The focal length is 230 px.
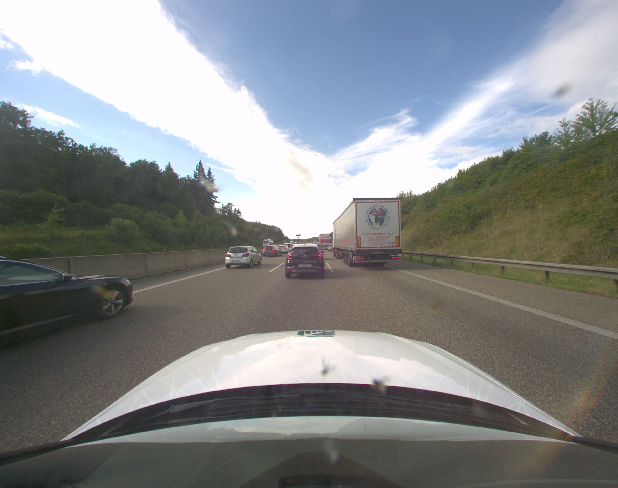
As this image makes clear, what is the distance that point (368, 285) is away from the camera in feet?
27.6

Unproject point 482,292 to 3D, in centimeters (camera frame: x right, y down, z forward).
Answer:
(515, 148, 704)

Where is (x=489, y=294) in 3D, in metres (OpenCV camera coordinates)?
(5.07, 1.47, 6.67)

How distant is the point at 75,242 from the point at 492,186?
5547 cm

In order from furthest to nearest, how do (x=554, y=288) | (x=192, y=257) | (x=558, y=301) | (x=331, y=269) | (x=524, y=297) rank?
(x=192, y=257) → (x=331, y=269) → (x=554, y=288) → (x=524, y=297) → (x=558, y=301)

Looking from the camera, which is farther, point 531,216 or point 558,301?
point 531,216

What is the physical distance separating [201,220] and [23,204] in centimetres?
4015

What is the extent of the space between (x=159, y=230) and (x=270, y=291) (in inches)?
1886

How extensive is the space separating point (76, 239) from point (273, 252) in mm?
27304

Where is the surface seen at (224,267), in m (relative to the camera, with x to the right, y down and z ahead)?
(-6.16, 1.69, 16.00)

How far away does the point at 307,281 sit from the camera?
958cm

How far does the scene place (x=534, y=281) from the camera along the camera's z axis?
8.69m

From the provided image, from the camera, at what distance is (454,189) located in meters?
41.6

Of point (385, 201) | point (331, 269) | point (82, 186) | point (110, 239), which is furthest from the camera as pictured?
point (82, 186)

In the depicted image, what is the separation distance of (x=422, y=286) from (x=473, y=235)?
17005 millimetres

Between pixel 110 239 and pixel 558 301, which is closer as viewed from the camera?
pixel 558 301

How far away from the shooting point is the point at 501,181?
96.4ft

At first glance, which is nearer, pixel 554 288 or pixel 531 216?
pixel 554 288

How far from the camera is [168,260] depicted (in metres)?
13.2

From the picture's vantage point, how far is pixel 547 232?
45.5ft

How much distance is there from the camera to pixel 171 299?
658 cm

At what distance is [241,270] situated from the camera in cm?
1390

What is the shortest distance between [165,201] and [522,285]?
93066 millimetres
